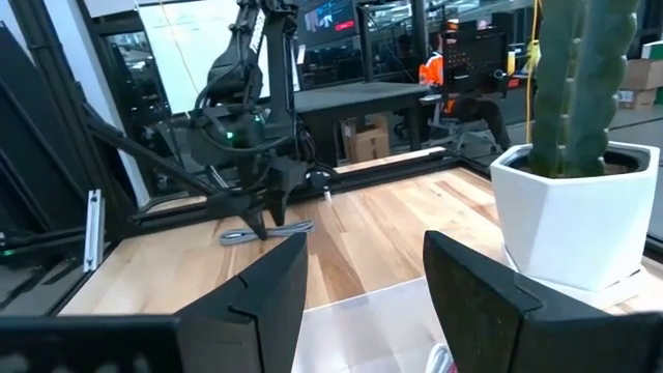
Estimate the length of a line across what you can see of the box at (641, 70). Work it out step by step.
Real size ≈ 36.1 cm
Edge pixels: (641, 59), (641, 89)
Size in pixels = 89 − 59 = 30 px
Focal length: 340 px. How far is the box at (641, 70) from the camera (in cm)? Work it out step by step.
Depth = focal length × real size / size in pixels = 340 × 36.1 / 30 = 409.1 cm
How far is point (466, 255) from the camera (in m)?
0.085
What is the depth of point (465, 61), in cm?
228.6
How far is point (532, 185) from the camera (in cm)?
30.9
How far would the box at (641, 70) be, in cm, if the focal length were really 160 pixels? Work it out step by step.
Depth = focal length × real size / size in pixels = 160 × 36.1 / 30 = 192.5 cm
